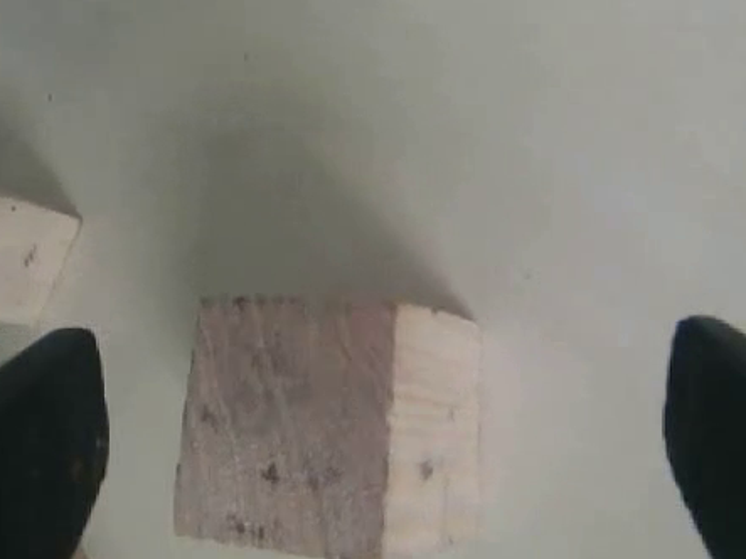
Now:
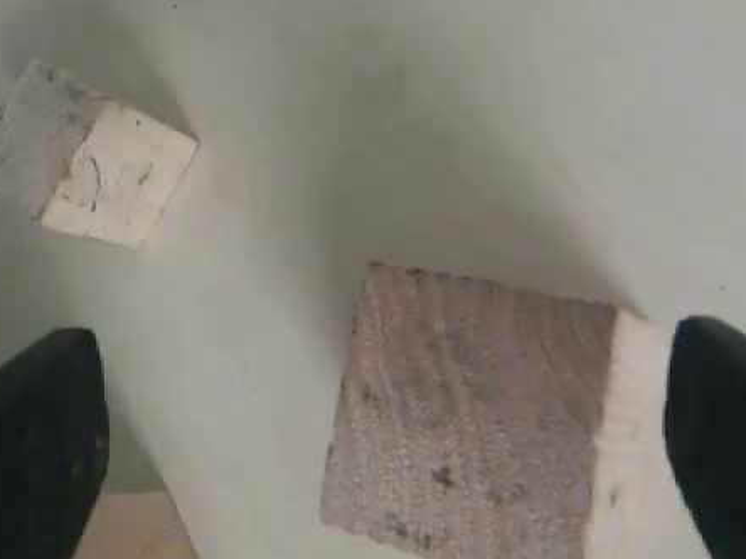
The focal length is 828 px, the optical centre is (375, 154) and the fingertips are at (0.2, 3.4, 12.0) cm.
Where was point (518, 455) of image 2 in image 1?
[328, 444]
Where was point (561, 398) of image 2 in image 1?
[359, 388]
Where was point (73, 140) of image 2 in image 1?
out of view
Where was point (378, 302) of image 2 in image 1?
[209, 333]
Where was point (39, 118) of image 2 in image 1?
out of view
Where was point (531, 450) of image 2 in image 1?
[338, 437]
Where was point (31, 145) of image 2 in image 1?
out of view
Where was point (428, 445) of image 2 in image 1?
[257, 449]
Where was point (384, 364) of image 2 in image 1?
[218, 386]
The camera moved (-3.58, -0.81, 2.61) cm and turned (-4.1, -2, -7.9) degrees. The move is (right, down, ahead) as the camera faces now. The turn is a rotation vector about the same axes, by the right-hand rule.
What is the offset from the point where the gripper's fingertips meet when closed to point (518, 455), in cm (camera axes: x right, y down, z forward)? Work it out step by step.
Same point in image 1: (328, 444)
Lens distortion: small
With the camera's turn undone = (328, 444) rotated by (4.1, 2, 7.9) degrees = (323, 372)
Parallax in x = 323 - 518 = -195 px
Pixels from centre = 323 - 375 = -52 px
Depth = (focal length * move right - pixels from centre * move ahead) / parallax = (828 * (-3.58) - (-52) * 2.61) / (-195) = (-2964.24 - (-135.72)) / (-195) = -2828.52 / (-195) = 14.5 cm
Right of the camera = (x - centre x) * depth / focal length = (518 - 375) * 14.5 / 828 = 2.5 cm
Down from the camera = (y - centre y) * depth / focal length = (455 - 154) * 14.5 / 828 = 5.3 cm
Offset = (right, down, depth) - fingertips = (2.5, 5.3, 14.5) - (0.2, 3.4, 12.0) = (2.3, 1.9, 2.5) cm
Between the fingers? no
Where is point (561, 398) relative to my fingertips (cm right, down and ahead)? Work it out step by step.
Same point in image 1: (359, 388)
Lens distortion: small
With the camera's turn undone = (359, 388) rotated by (4.1, 2, 7.9) degrees = (360, 323)
Parallax in x = 360 - 561 = -201 px
Pixels from centre = 360 - 375 = -15 px
Depth = (focal length * move right - pixels from centre * move ahead) / parallax = (828 * (-3.58) - (-15) * 2.61) / (-201) = (-2964.24 - (-39.15)) / (-201) = -2925.09 / (-201) = 14.6 cm
Right of the camera = (x - centre x) * depth / focal length = (561 - 375) * 14.6 / 828 = 3.3 cm
Down from the camera = (y - centre y) * depth / focal length = (398 - 154) * 14.6 / 828 = 4.3 cm
Offset = (right, down, depth) - fingertips = (3.3, 4.3, 14.6) - (0.2, 3.4, 12.0) = (3.1, 0.9, 2.6) cm
Between the fingers? no
